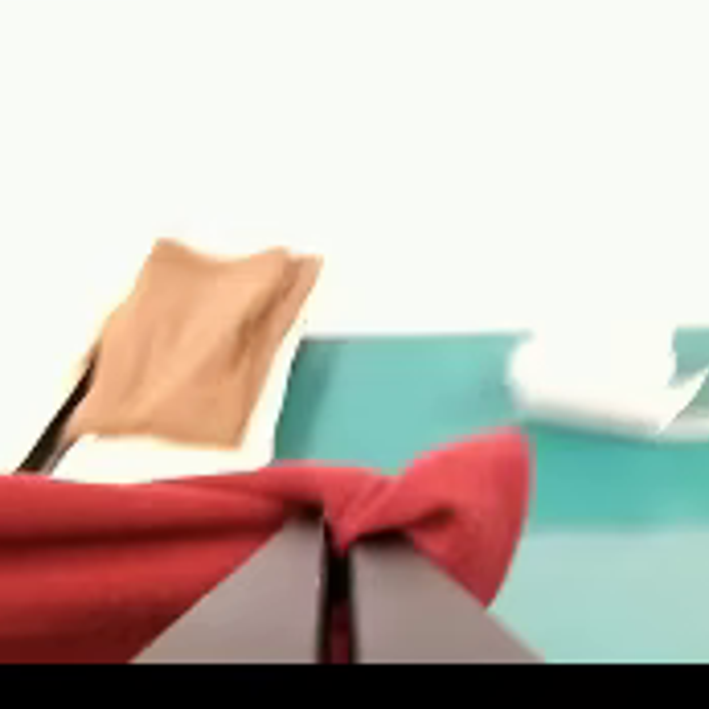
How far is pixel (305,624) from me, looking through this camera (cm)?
Around 11.5 cm

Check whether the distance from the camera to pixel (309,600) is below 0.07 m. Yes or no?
No

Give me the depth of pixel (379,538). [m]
Around 0.145 m

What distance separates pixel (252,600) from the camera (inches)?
Around 4.7 in

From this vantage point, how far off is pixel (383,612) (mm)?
Around 119 mm

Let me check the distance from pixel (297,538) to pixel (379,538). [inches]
Around 0.5 in

